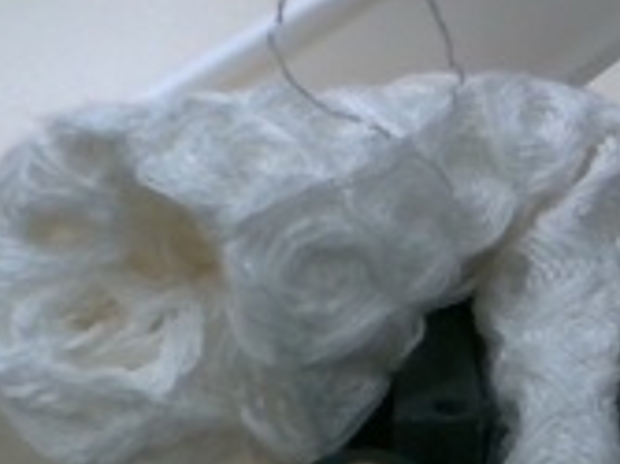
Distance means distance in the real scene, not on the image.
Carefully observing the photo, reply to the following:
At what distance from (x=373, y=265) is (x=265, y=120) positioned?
18 mm

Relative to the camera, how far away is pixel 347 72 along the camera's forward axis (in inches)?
3.61

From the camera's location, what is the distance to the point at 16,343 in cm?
8.8

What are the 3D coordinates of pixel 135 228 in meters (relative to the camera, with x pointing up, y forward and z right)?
(0.000, 0.088, -0.017)

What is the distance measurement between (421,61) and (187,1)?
0.254 m

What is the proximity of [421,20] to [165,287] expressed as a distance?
0.134 ft

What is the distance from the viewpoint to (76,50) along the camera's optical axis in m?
0.323

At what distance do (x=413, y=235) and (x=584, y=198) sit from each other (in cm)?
2.1

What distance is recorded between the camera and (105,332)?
0.089 m

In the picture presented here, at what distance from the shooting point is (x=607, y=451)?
7.4 centimetres

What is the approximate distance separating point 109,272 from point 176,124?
0.057 ft

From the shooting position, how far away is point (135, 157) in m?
0.085

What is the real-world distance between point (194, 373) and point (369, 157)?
2.9cm

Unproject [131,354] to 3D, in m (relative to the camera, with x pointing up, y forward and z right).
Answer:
(-0.013, 0.089, -0.018)

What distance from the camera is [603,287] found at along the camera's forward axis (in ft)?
0.282

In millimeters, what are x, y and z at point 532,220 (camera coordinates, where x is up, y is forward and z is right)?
(1, 89, 25)

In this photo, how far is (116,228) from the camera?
0.288ft

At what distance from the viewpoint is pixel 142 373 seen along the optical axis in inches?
3.45
